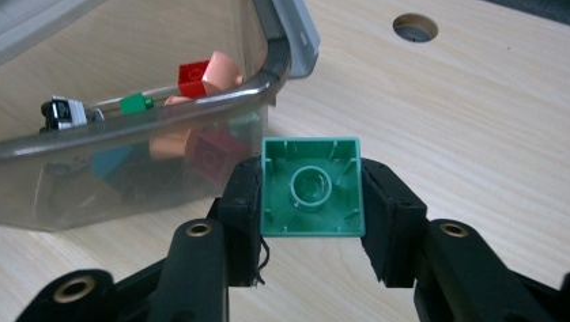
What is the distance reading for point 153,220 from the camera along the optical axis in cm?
23.6

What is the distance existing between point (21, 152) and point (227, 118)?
83mm

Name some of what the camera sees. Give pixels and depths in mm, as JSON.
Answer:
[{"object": "green block", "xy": [309, 186], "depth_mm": 101}]

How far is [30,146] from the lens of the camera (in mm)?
118

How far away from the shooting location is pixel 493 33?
0.325 m

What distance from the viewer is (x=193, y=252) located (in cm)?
6.2

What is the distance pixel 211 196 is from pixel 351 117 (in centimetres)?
14.5

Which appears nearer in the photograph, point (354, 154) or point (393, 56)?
point (354, 154)

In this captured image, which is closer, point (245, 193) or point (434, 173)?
point (245, 193)

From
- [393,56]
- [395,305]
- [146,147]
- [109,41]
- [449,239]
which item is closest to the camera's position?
[449,239]

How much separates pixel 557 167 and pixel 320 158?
0.840ft

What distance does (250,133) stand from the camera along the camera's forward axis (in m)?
0.173

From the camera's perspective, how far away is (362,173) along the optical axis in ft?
0.303

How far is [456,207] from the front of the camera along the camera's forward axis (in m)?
0.234

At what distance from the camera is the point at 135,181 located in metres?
0.180

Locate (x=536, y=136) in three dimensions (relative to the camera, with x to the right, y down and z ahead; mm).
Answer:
(224, -22, 262)

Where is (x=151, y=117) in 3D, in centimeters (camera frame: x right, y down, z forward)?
(-5.6, -1.8, 12.3)

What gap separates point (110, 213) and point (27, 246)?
2.99 inches
